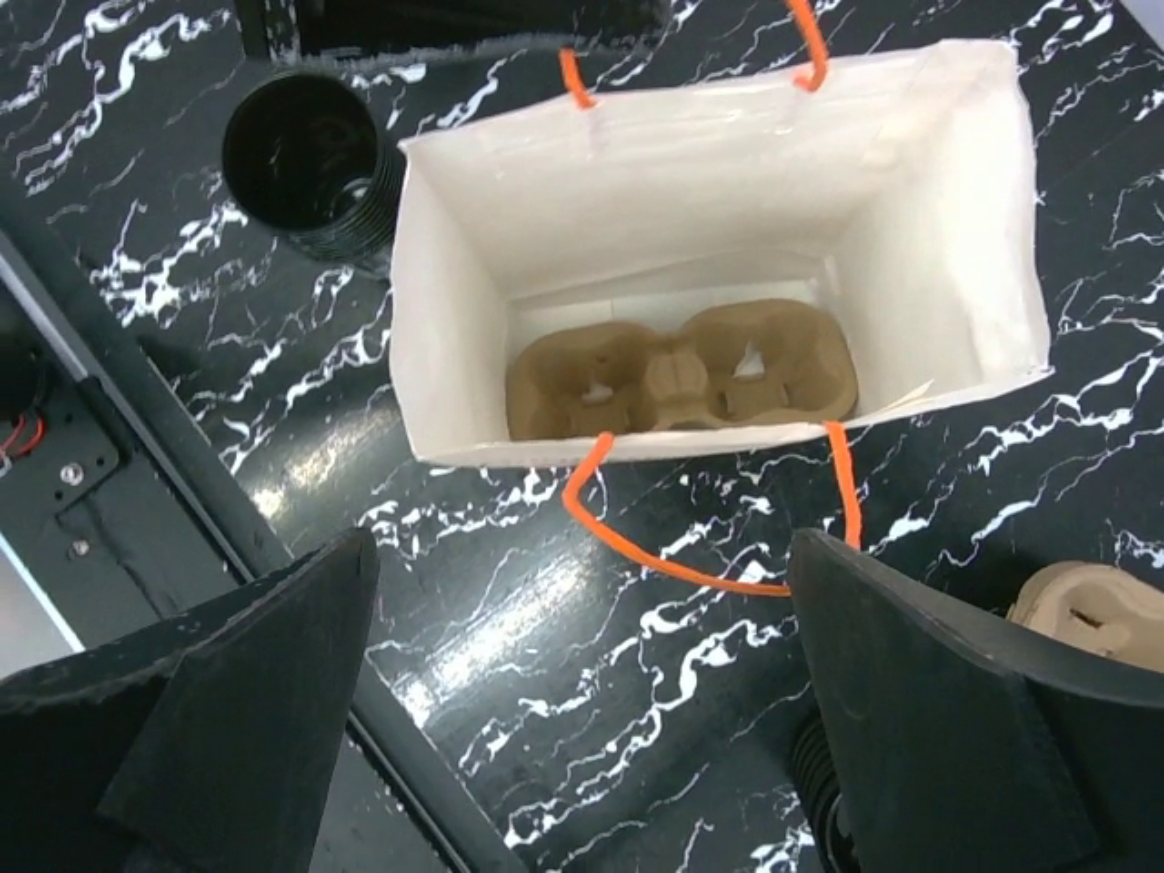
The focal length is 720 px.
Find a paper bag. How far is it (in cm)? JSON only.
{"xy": [870, 199], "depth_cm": 35.8}
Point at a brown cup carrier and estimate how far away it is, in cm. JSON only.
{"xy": [766, 362], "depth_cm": 49.0}
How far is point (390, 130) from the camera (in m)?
0.52
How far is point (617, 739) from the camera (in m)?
0.50
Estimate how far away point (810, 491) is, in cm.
49.5
